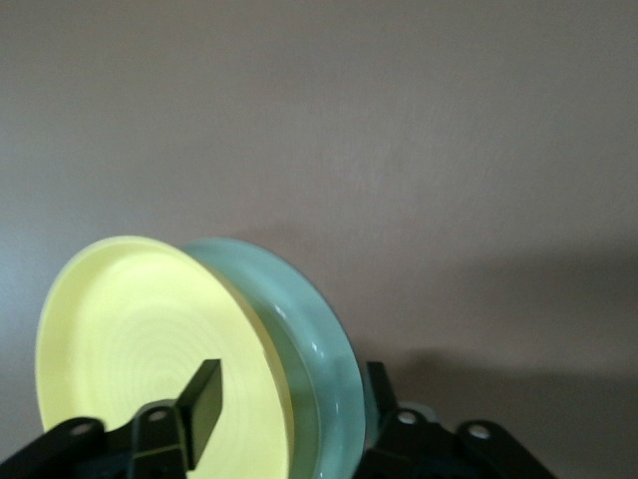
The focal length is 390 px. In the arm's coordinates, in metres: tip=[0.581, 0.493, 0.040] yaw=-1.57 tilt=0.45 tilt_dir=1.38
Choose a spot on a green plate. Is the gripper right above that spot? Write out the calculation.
Green plate: pixel (310, 349)
Where the gripper would land: (334, 352)
Error right in the picture ≈ -0.012 m
Error up in the picture ≈ 0.001 m
Picture right, in the arm's axes = (cos(yaw), sin(yaw)) = (cos(-1.57), sin(-1.57)) = (0.001, -1.000)
Picture up, in the arm's axes = (-sin(yaw), cos(yaw)) = (1.000, 0.001)
Move = error right × picture right + error up × picture up = -0.012 × (0.001, -1.000) + 0.001 × (1.000, 0.001) = (0.001, 0.012) m
New position = tip + move = (0.581, 0.493) + (0.001, 0.012) = (0.582, 0.505) m
Distance to move = √(0.001² + 0.012²) = 0.012 m
Lined up (within 0.02 m)? 0.012 < 0.02, so yes
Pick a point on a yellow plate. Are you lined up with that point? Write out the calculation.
Yellow plate: pixel (150, 349)
Where the gripper would land: (334, 352)
Error right in the picture ≈ -0.117 m
Error up in the picture ≈ -0.009 m
Picture right, in the arm's axes = (cos(yaw), sin(yaw)) = (cos(-1.57), sin(-1.57)) = (0.001, -1.000)
Picture up, in the arm's axes = (-sin(yaw), cos(yaw)) = (1.000, 0.001)
Move = error right × picture right + error up × picture up = -0.117 × (0.001, -1.000) + (-0.009) × (1.000, 0.001) = (-0.009, 0.117) m
New position = tip + move = (0.581, 0.493) + (-0.009, 0.117) = (0.572, 0.610) m
Distance to move = √((-0.009)² + 0.117²) = 0.117 m
Lined up (within 0.02 m)? 0.117 ≥ 0.02, so no
